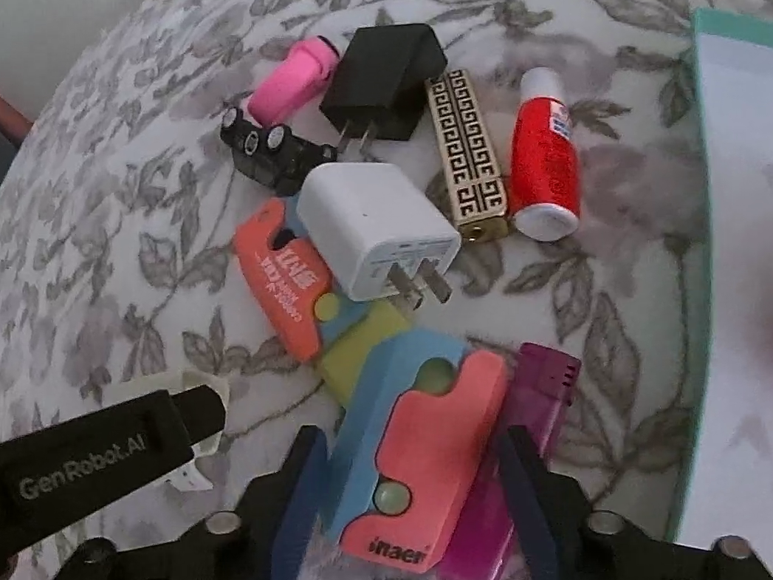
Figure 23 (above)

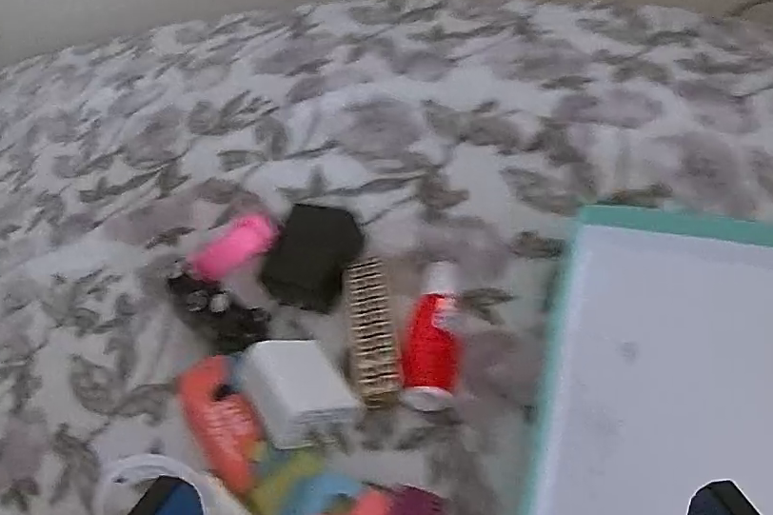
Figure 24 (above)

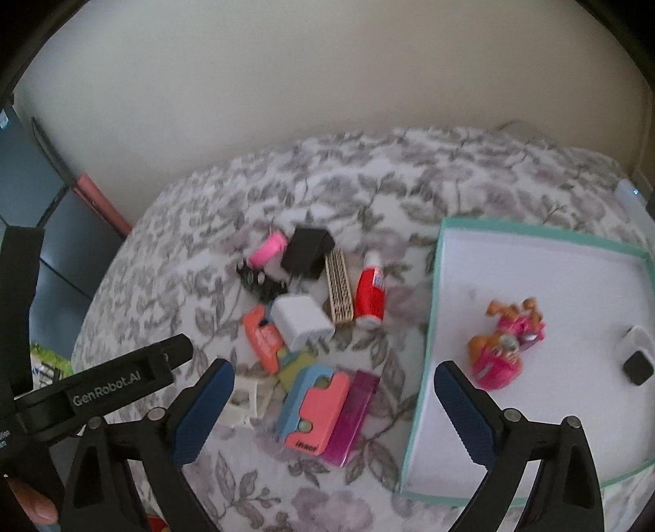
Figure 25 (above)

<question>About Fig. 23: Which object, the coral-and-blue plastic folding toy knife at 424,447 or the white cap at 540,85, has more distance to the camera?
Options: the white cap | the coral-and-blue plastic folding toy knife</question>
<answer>the white cap</answer>
